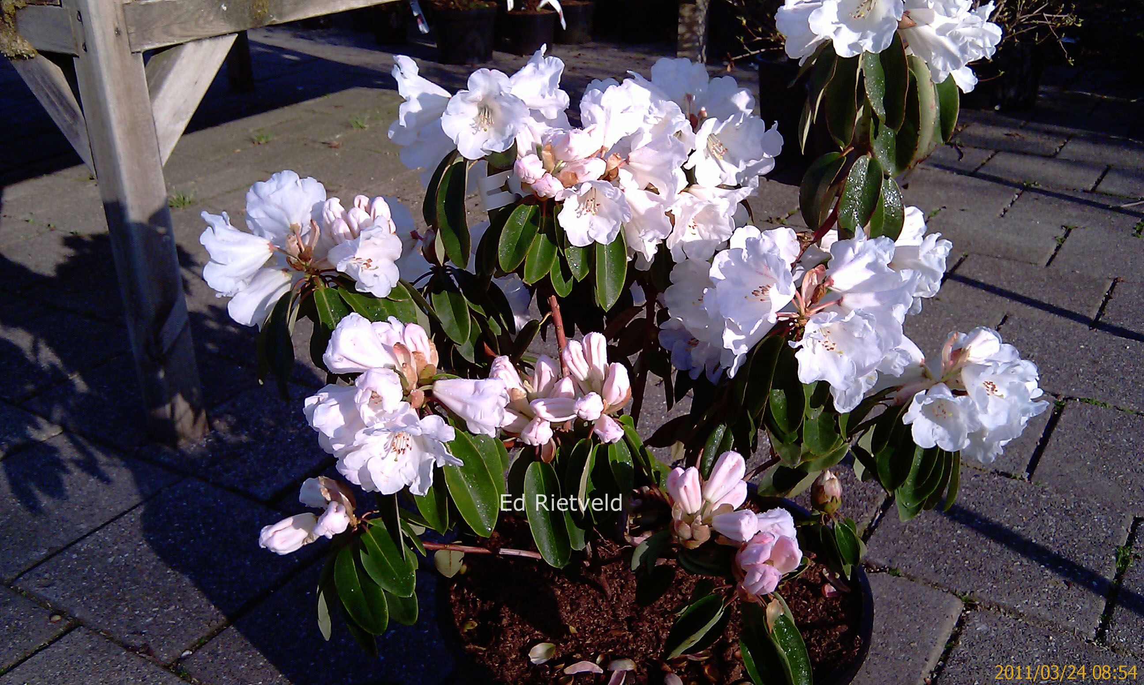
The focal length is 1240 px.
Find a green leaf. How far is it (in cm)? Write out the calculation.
Location: (453, 214)
Endpoints: (452, 163), (458, 265)
Size in the image = √((458 − 452)² + (265 − 163)²) = 102 px
Actual size ≈ 7.3 cm
Distance = focal length × actual size ÷ size in the image = 1240 × 7.3 ÷ 102 = 88.7 cm
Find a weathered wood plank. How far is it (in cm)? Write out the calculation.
Location: (182, 85)
Endpoints: (159, 157), (206, 38)
Size in the image = √((206 − 159)² + (157 − 38)²) = 128 px
Actual size ≈ 14.4 cm
Distance = focal length × actual size ÷ size in the image = 1240 × 14.4 ÷ 128 = 139.5 cm
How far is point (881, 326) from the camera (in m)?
0.81
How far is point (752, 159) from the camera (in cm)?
91.2
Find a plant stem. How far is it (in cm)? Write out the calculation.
Location: (483, 550)
Endpoints: (421, 543), (542, 557)
Size in the image = √((542 − 421)² + (557 − 543)²) = 122 px
Actual size ≈ 10.1 cm
Distance = focal length × actual size ÷ size in the image = 1240 × 10.1 ÷ 122 = 102.7 cm
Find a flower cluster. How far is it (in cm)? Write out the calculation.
Location: (612, 156)
Endpoints: (399, 111), (763, 173)
Size in the image = √((763 − 399)² + (173 − 111)²) = 369 px
Actual size ≈ 25.9 cm
Distance = focal length × actual size ÷ size in the image = 1240 × 25.9 ÷ 369 = 87.0 cm
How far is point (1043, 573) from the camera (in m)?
1.29
